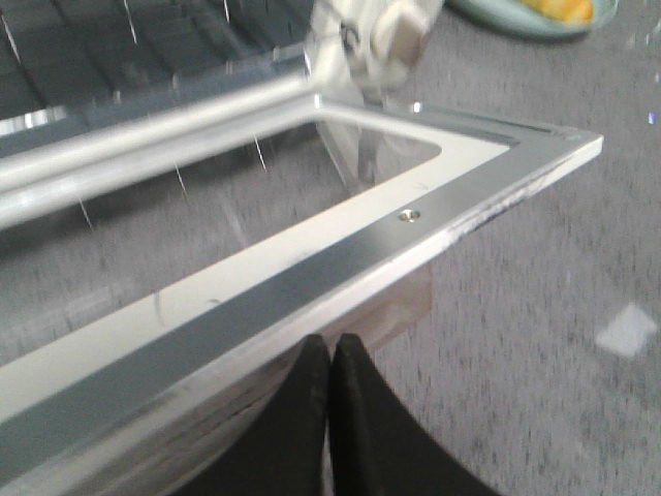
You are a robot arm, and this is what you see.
The depth of pixel x=312, y=475 is 6 cm.
Measured from the camera, the closer of pixel x=490, y=279 and pixel x=338, y=442 is pixel x=338, y=442.
Seen from the camera, pixel x=565, y=29 lies at a depth of 42 cm.
The range from the camera to pixel x=291, y=28 is 28 cm.
